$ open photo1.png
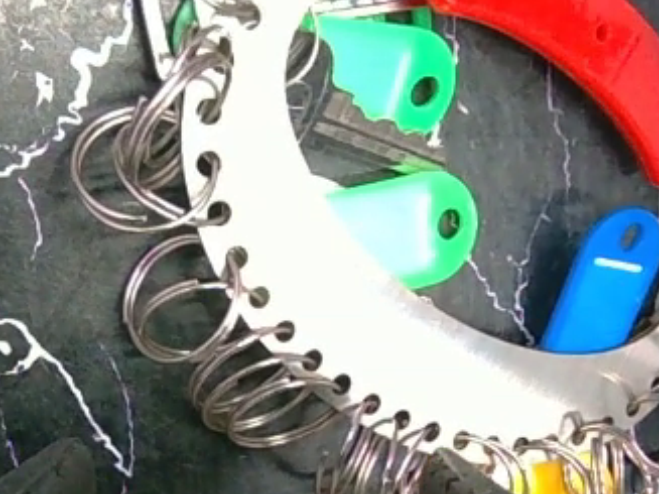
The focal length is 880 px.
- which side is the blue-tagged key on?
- right
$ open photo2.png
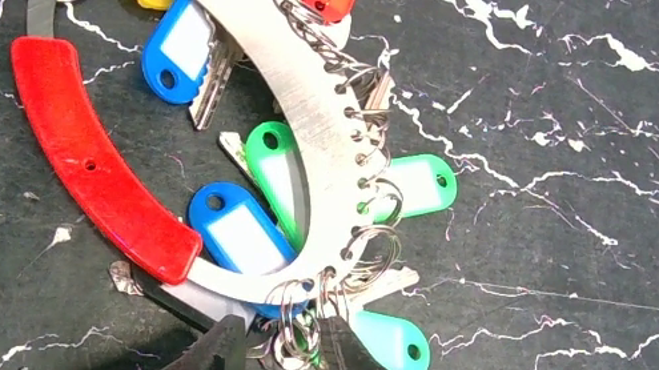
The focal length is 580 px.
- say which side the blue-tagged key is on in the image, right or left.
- left
